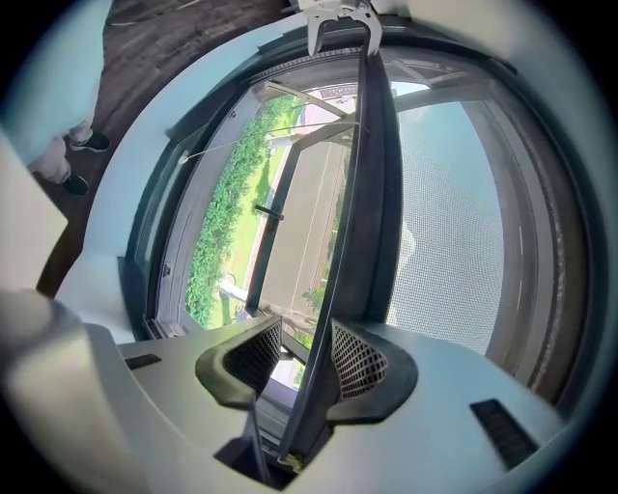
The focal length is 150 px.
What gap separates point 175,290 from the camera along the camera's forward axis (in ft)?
1.037

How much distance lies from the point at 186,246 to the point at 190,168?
207mm

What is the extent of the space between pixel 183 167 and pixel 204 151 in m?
0.066

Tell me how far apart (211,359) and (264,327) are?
3.8 centimetres

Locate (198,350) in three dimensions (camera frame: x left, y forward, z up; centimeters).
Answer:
(4.6, 4.5, -4.5)

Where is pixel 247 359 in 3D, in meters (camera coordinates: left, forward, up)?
(0.031, 0.062, -0.060)

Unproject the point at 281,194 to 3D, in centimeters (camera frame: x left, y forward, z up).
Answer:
(11.4, 60.9, 22.1)

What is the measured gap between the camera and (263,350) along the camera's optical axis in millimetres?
75

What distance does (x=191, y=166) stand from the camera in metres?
0.284

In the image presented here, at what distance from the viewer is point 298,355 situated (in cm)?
31.8

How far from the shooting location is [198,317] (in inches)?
126.07

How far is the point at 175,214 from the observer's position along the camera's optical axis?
10.79 inches

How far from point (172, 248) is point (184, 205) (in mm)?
113

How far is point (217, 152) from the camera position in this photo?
1.130 ft

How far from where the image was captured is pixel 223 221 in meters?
3.728

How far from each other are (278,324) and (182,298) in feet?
1.454

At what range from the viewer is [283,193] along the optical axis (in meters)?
0.610

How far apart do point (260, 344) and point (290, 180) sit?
0.649 meters
